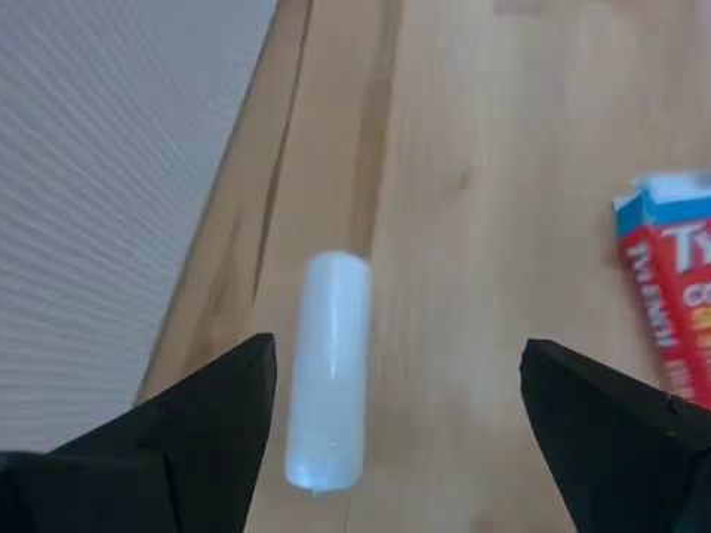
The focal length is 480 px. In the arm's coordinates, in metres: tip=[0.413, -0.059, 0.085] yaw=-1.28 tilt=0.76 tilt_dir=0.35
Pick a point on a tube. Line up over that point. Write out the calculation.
Tube: at (328, 369)
Going straight down, the gripper lands at: (394, 407)
Offset right in the picture ≈ -0.025 m
Offset up in the picture ≈ 0.013 m
Picture right, in the arm's axes = (cos(yaw), sin(yaw)) = (cos(-1.28), sin(-1.28)) = (0.287, -0.958)
Picture up, in the arm's axes = (-sin(yaw), cos(yaw)) = (0.958, 0.287)
Move = offset right × picture right + offset up × picture up = -0.025 × (0.287, -0.958) + 0.013 × (0.958, 0.287) = (0.005, 0.028) m
Goal = tip + move = (0.413, -0.059) + (0.005, 0.028) = (0.418, -0.031) m
Length of the move = √(0.005² + 0.028²) = 0.028 m
Lined up to begin with (within 0.02 m)? 0.028 ≥ 0.02, so no
